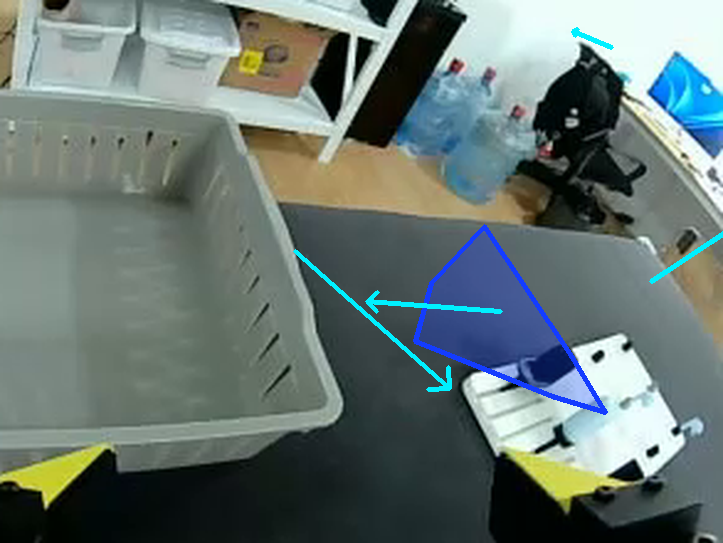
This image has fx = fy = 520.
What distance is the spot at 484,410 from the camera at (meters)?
0.38 m

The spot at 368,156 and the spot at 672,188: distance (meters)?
1.91 m

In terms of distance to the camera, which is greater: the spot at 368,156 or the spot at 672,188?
the spot at 672,188

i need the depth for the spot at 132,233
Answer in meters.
0.35 m

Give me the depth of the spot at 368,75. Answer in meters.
1.75 m

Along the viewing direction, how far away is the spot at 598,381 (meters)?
0.49 m

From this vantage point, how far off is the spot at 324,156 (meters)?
1.95 m

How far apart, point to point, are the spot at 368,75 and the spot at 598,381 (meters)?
1.51 m

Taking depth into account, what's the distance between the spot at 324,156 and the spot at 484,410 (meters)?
1.67 m

